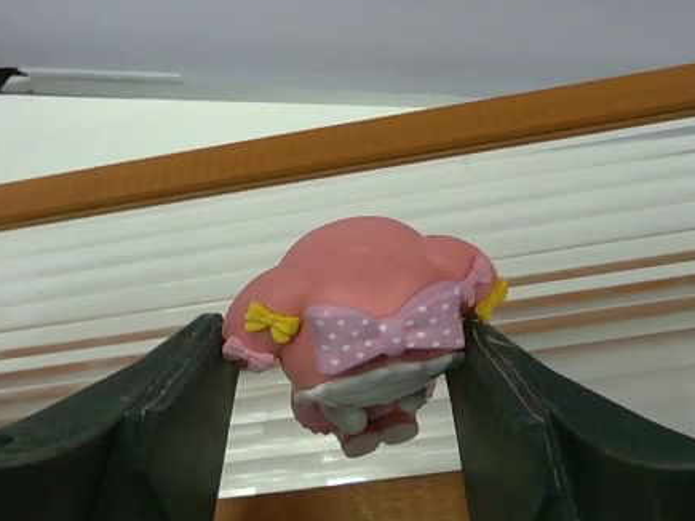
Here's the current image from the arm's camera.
Camera-to-pink toy at (358, 310) range?
A: 114 millimeters B: 60 millimeters C: 215 millimeters
A
Compare the depth of point (232, 326) and point (246, 520); which is closer to the camera?
A: point (232, 326) B: point (246, 520)
A
How far does point (360, 103) lie from the point of view of this shot?
A: 486 millimeters B: 1053 millimeters C: 224 millimeters D: 104 millimeters
A
